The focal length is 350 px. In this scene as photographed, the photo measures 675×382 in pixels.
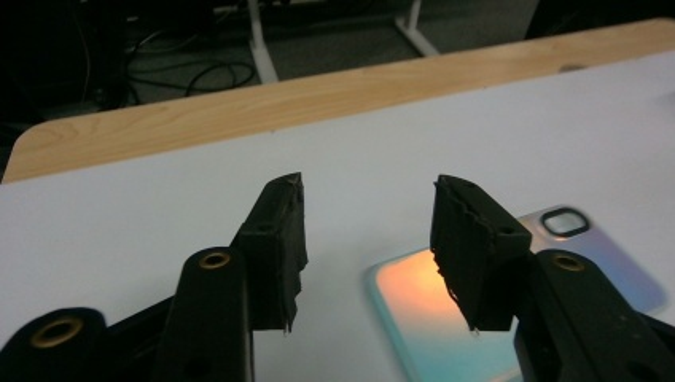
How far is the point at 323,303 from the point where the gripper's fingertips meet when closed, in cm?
8.7

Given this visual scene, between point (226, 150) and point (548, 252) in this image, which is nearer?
point (548, 252)

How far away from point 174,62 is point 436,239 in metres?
1.692

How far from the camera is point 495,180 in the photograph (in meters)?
0.244

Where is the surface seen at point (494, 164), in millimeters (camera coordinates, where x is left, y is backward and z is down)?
(-116, -255, -20)

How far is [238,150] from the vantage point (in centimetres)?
25.6

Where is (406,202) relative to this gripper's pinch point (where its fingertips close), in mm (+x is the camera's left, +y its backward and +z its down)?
(-36, -115, 0)

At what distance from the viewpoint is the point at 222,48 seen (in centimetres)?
159.9

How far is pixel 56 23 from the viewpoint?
97.1cm

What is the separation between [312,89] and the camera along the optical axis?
34.2cm

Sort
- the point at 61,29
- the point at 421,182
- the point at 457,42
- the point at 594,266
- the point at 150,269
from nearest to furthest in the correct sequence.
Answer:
1. the point at 594,266
2. the point at 150,269
3. the point at 421,182
4. the point at 61,29
5. the point at 457,42

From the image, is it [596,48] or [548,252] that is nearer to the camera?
[548,252]

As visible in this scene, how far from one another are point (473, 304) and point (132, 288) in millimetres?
176

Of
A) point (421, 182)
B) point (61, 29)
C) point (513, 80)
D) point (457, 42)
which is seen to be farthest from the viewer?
point (457, 42)

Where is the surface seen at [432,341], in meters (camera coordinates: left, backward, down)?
(-0.047, -0.170, 0.074)

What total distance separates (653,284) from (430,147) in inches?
6.10

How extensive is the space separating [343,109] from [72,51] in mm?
1131

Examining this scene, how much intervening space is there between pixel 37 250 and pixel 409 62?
0.361m

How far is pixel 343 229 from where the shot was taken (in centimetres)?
21.3

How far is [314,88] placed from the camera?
1.132 feet

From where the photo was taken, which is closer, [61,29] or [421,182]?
[421,182]

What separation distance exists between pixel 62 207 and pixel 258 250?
0.686ft

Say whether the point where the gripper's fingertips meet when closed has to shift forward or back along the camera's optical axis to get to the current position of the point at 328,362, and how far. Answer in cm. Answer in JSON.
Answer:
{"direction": "forward", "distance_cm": 5.0}

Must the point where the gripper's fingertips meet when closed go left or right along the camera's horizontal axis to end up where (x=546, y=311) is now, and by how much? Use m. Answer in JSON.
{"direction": "right", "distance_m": 0.029}

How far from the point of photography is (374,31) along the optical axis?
176.6 centimetres

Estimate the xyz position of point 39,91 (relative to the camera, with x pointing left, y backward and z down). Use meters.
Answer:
(0.914, -1.050, -0.307)

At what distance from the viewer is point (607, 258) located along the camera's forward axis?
203mm
